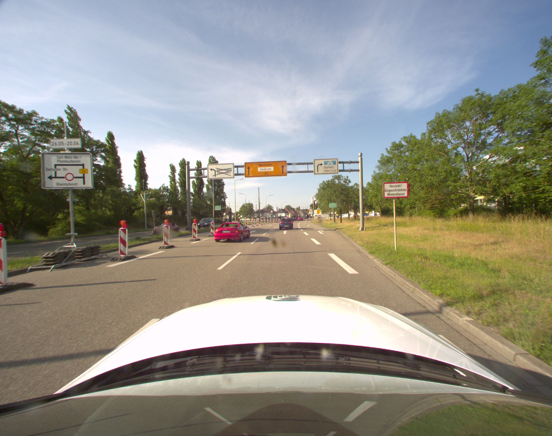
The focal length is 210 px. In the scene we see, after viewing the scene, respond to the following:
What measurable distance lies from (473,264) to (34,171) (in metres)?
33.0

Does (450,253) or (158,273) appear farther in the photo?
(450,253)

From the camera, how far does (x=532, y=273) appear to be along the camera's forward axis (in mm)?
5057

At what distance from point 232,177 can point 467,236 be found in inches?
714

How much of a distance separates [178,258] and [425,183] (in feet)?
59.9

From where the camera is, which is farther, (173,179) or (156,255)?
(173,179)

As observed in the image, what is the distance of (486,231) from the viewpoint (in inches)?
453

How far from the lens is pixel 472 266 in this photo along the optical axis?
220 inches

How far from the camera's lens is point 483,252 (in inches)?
285

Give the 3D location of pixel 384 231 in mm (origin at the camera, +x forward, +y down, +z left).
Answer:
(16127, 1175, -8162)

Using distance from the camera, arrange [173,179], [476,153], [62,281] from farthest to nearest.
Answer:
[173,179], [476,153], [62,281]

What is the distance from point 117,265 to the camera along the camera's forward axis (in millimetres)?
7054

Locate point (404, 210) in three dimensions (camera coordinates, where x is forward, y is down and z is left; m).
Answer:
(55.30, -1.76, -33.27)

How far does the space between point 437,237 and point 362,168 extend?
10.4 meters

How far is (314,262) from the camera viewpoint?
7019mm

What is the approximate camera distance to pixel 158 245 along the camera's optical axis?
12091 mm

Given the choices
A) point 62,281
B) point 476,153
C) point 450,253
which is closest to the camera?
point 62,281

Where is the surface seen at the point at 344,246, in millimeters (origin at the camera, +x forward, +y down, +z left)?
(10380, 1488, -3271)

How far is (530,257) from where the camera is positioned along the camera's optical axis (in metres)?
6.57

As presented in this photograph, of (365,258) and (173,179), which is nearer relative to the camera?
(365,258)

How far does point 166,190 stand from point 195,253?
52486 mm

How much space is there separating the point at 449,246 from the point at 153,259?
12003 millimetres

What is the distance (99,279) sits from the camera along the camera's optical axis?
5.32m
